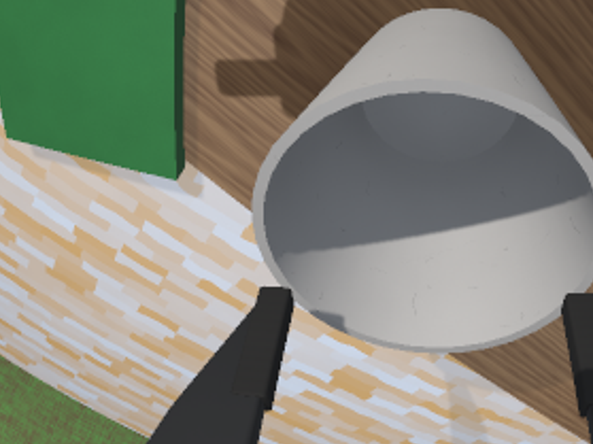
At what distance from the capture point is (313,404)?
35.6cm

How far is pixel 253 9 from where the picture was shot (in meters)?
0.20

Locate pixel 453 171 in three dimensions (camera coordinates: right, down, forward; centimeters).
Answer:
(5.7, -1.9, 20.8)

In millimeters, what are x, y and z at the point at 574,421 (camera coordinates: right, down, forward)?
(164, 127, 317)

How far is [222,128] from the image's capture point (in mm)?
231

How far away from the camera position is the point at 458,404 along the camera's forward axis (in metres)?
0.33

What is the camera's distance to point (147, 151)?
0.24m

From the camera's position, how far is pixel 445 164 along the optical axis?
211 millimetres

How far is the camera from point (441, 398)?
32.5 centimetres

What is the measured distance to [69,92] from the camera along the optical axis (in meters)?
0.23
